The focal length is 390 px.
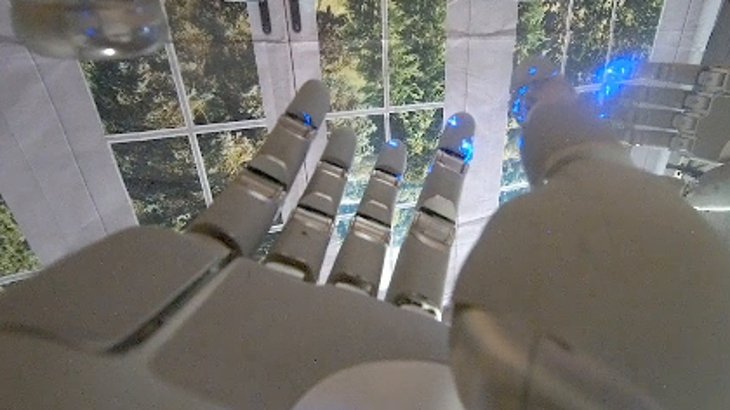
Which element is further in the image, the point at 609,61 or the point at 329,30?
the point at 609,61

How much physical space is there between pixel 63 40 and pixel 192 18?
1.833 ft

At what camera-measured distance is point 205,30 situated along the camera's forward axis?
60.2 cm

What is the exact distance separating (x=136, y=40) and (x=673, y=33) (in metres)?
1.087

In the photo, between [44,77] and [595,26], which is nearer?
[44,77]

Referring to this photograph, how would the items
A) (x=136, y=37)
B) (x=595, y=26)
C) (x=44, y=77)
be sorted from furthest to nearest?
(x=595, y=26) > (x=44, y=77) > (x=136, y=37)

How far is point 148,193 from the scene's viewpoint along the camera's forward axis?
693 millimetres

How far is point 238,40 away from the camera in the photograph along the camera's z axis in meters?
0.618

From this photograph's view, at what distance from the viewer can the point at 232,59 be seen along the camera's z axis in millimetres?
627

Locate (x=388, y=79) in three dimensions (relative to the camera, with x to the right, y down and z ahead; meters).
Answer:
(0.046, -0.211, 0.698)

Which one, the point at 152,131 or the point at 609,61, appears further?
the point at 609,61

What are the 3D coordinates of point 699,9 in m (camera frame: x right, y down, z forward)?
(0.753, -0.406, 0.783)

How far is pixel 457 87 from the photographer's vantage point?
73.5cm

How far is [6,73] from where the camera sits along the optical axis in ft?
1.889

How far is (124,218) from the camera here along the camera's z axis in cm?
70.3

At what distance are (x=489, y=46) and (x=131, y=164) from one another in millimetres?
647

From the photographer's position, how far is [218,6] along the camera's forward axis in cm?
59.1

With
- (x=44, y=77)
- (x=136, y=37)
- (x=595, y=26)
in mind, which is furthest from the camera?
(x=595, y=26)

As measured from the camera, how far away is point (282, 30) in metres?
0.624

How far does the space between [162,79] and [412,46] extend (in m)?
0.402

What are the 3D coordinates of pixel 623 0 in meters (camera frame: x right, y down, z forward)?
(0.550, -0.401, 0.758)

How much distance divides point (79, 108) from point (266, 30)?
28.7cm

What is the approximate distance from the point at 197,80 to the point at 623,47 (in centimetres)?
86.7
